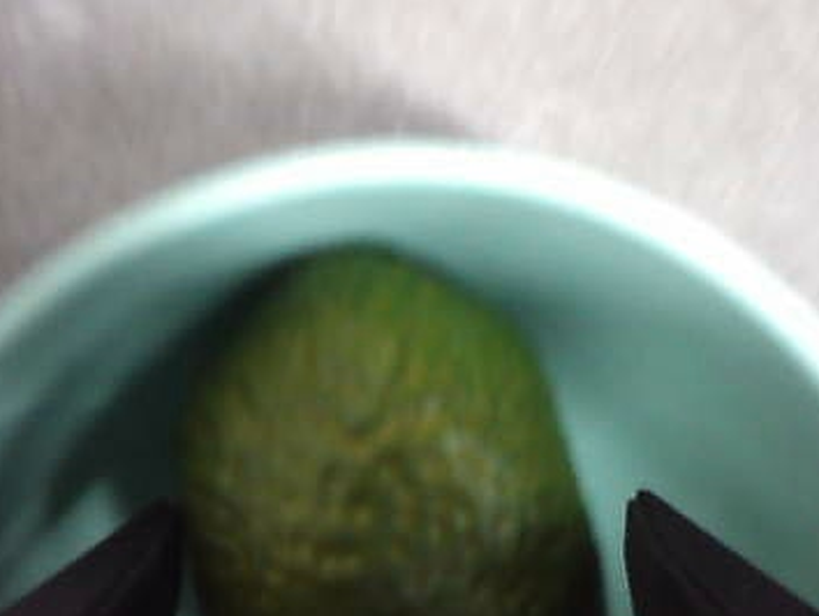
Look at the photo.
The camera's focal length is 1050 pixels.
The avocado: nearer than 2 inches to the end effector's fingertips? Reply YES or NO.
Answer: YES
